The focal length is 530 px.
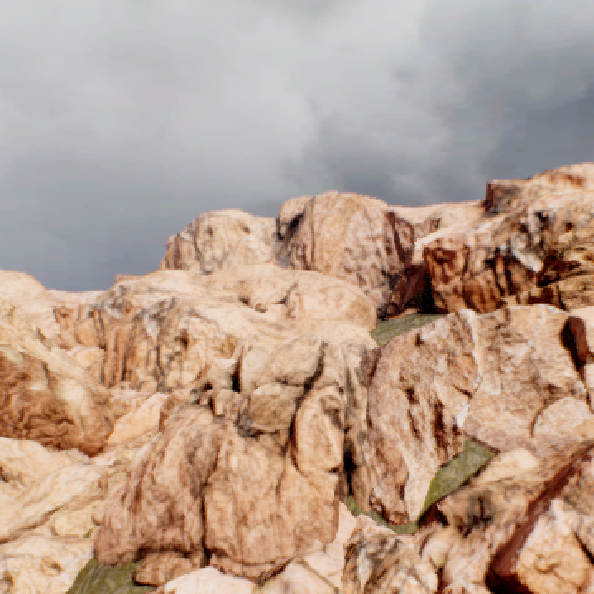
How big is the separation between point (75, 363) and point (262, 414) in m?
44.2

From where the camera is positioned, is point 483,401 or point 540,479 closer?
point 540,479

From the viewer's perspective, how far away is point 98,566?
75.8 ft

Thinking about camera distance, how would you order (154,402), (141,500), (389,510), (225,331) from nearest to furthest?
(389,510), (141,500), (154,402), (225,331)

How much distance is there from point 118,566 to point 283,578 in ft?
30.5

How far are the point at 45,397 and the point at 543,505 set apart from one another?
43.2 m

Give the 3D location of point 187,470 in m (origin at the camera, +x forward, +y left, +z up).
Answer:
(22.26, 4.62, -7.56)

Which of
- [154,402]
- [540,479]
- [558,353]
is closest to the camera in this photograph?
[540,479]

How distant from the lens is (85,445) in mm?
49433

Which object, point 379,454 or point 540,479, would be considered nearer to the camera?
point 540,479

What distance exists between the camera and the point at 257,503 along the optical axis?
2028 cm

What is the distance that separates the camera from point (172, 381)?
221 feet

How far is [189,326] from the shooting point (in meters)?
68.8

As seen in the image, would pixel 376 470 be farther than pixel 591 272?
No

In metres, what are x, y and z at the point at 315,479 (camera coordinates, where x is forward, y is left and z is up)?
(19.57, -0.72, -7.09)

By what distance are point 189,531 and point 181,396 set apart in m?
10.0

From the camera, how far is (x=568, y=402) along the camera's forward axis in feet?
63.7

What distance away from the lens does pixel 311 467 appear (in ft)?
65.2

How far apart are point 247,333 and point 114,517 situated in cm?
4642

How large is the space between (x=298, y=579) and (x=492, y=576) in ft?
21.1

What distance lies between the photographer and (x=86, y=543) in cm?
2498

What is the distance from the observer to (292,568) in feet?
56.9

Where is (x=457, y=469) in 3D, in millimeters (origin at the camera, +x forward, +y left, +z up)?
(19664, -6364, -6870)
